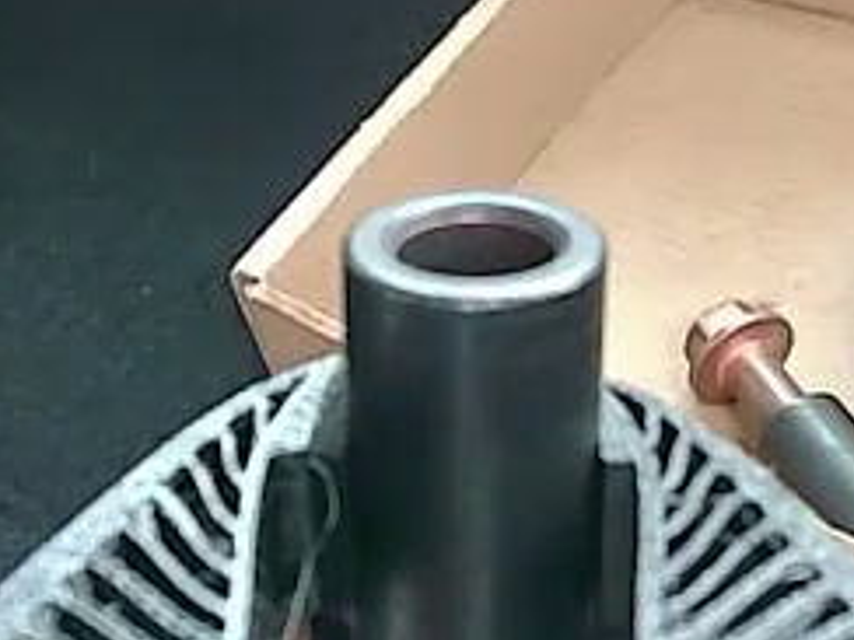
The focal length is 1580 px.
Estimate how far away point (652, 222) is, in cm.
32.5
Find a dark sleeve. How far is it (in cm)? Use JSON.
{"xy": [474, 480], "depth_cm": 11.4}
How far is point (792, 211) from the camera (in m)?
0.32
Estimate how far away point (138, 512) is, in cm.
10.8
